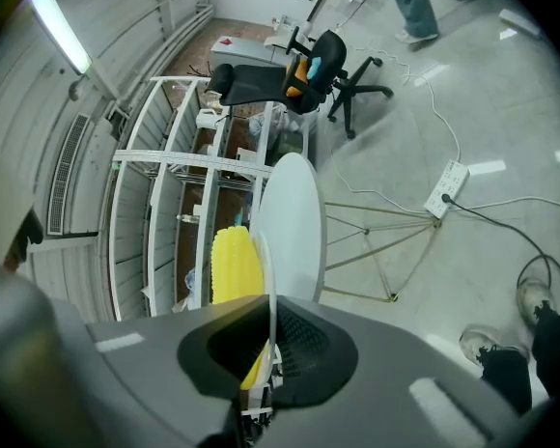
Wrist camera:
Please tell me the depth of the spot at pixel (230, 154) as seen from the camera.
a) 24 feet
b) 6 feet
c) 9 feet
d) 15 feet
Answer: b) 6 feet
which is nearer, the table located at (295, 231) or the spot at pixel (213, 234)
a) the table located at (295, 231)
b) the spot at pixel (213, 234)
Answer: a) the table located at (295, 231)
The spot at pixel (406, 188) and the spot at pixel (257, 152): which one is nearer to the camera?
a) the spot at pixel (257, 152)
b) the spot at pixel (406, 188)
Answer: b) the spot at pixel (406, 188)
distance camera the spot at pixel (271, 145)
a) 10 feet
b) 5 feet
Answer: b) 5 feet
Quick check: how far is the table located at (295, 231) from the spot at pixel (406, 188)?
Answer: 2 feet
